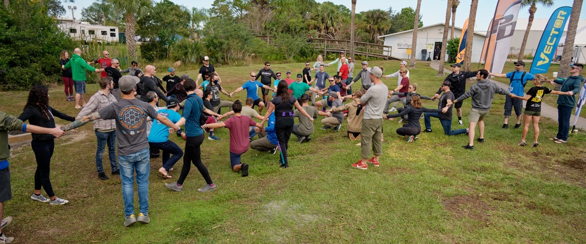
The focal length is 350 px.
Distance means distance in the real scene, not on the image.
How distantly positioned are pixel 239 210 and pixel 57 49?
1486cm

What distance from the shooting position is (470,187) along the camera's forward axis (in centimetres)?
586

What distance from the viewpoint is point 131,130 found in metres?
4.23

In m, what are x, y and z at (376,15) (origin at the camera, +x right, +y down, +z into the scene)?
(11.50, -14.71, 47.59)

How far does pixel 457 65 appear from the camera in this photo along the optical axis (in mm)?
9797

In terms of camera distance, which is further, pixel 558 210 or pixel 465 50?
pixel 465 50

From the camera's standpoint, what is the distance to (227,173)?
6496 millimetres

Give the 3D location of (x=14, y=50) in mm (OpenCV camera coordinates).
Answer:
(-11125, -2865, 13773)

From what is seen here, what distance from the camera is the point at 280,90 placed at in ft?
21.8

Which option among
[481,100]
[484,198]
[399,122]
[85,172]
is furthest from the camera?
[399,122]

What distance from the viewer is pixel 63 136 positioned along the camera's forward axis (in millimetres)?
9031

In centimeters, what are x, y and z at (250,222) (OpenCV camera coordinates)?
(-57, 136, 464)

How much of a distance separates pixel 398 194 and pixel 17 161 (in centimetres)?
750

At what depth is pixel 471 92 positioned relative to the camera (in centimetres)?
782

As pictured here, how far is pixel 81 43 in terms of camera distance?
56.5ft

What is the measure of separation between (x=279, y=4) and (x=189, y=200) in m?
47.9

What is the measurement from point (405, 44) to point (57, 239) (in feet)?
128

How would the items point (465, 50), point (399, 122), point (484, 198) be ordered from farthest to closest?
point (465, 50) → point (399, 122) → point (484, 198)

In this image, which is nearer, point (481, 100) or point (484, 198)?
point (484, 198)

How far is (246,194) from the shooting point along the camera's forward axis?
217 inches

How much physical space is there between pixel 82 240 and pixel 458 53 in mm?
23080

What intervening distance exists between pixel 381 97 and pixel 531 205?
280 centimetres

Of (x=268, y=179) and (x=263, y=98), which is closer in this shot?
(x=268, y=179)
